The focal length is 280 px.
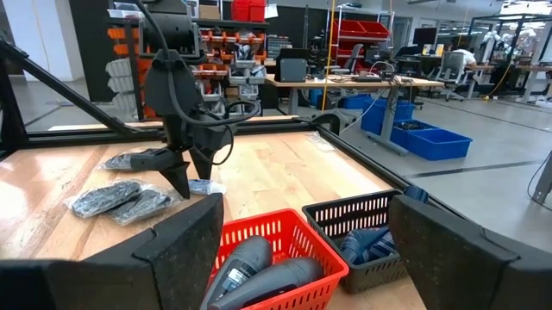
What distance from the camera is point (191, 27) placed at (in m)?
0.387

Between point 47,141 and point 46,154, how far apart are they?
5.3cm

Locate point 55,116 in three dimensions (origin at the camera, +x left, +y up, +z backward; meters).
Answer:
(2.719, 0.486, -3.371)

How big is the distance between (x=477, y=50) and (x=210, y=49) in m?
5.172

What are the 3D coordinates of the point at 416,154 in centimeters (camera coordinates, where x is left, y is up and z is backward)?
(-150.1, 1.8, -299.0)

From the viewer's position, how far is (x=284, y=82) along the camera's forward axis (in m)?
2.302

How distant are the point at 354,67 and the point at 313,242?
12.237 feet

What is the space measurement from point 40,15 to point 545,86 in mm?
8854

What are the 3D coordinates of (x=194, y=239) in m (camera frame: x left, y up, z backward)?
(0.023, -0.023, -0.078)

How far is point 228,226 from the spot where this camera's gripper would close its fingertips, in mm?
207

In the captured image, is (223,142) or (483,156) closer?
(223,142)

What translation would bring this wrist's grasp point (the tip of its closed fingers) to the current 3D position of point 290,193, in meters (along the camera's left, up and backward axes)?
(-0.012, -0.045, -0.367)

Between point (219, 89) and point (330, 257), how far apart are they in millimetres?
2184

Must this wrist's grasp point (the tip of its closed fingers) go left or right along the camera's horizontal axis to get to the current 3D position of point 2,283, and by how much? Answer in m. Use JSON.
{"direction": "left", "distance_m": 0.045}

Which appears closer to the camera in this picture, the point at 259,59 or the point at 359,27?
the point at 259,59

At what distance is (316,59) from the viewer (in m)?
2.981

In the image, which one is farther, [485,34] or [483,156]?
[485,34]

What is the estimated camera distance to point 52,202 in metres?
0.422

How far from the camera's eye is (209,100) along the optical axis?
2.236 metres

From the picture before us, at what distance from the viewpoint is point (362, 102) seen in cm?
396.9

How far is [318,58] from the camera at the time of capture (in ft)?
10.006

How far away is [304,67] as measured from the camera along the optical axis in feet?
7.564

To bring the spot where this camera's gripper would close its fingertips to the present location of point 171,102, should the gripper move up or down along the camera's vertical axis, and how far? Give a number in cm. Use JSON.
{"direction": "up", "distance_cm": 8.4}

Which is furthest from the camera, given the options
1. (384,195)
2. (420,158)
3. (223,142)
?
(420,158)

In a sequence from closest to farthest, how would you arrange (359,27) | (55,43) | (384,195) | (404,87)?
(384,195)
(404,87)
(55,43)
(359,27)

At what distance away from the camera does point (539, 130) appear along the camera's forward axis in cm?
403.4

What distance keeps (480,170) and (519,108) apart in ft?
12.493
